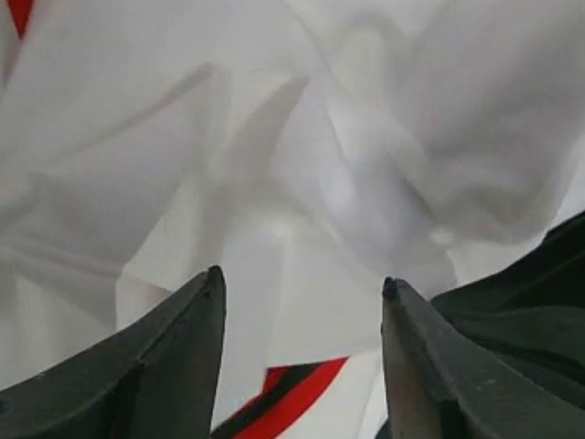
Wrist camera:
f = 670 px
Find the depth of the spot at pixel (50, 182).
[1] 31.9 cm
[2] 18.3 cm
2
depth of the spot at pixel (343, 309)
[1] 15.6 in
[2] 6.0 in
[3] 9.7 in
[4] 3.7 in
3
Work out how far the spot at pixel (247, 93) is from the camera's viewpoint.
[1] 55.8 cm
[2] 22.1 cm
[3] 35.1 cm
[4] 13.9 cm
2
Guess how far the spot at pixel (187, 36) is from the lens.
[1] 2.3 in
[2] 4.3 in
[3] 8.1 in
3
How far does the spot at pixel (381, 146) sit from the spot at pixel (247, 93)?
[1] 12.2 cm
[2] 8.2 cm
2
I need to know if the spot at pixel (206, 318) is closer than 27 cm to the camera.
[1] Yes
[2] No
1
